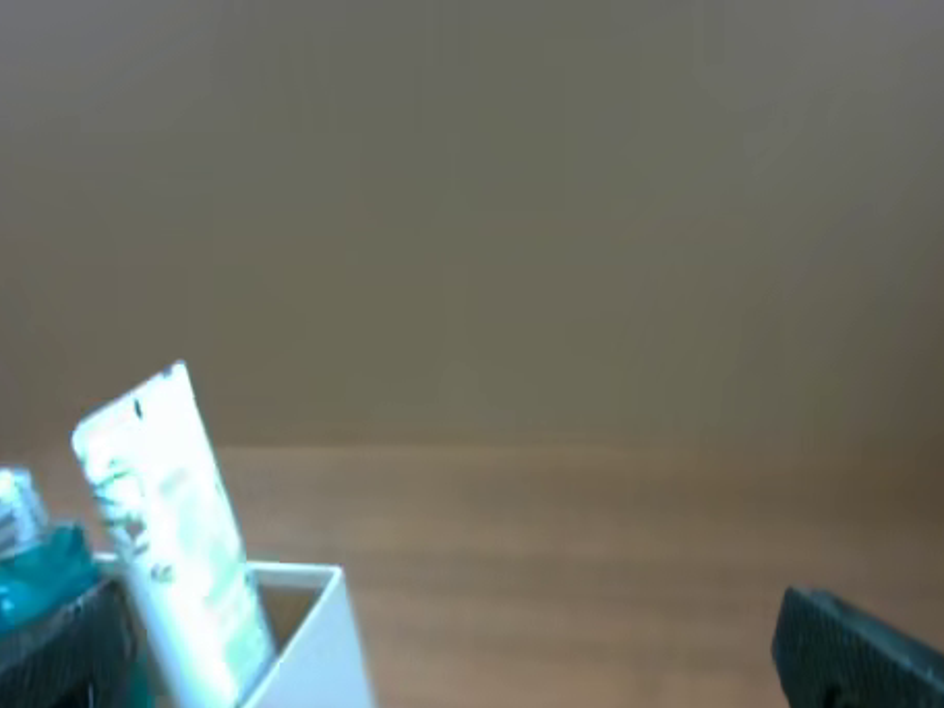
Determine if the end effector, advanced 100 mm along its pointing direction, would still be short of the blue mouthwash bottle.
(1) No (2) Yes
(2) Yes

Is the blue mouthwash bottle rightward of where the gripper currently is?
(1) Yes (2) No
(2) No

